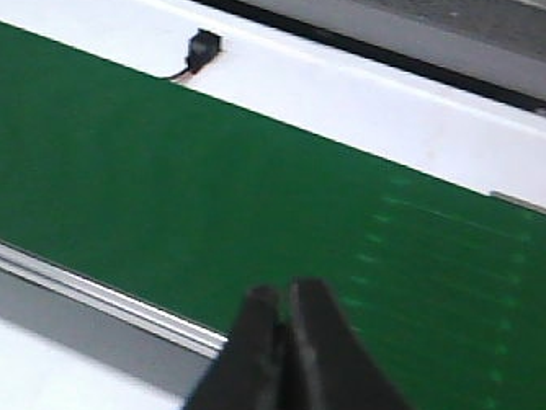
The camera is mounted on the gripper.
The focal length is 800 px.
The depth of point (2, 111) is 46 centimeters.
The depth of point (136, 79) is 49 centimeters.
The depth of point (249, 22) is 66 centimeters.
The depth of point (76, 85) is 48 centimeters.
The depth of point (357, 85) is 62 centimeters.
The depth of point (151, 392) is 44 centimeters.
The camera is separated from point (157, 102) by 48 centimeters.
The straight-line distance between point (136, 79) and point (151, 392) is 18 centimeters.
